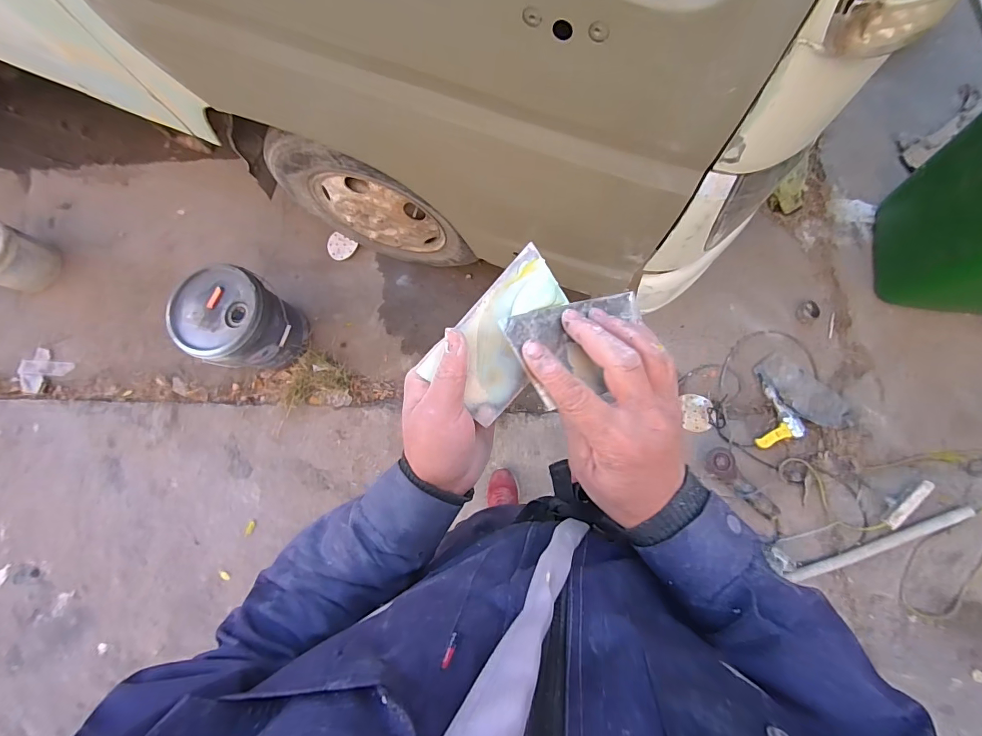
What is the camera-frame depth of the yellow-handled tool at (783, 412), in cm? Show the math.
Edge pixels: (764, 380), (764, 449)
Actual size across the line of sight ≈ 22.9 cm
Size in the image = 449 - 380 = 69 px
Focal length ≈ 420 px
Depth = focal length · actual size / size in the image = 420 · 22.9 / 69 = 139.4 cm
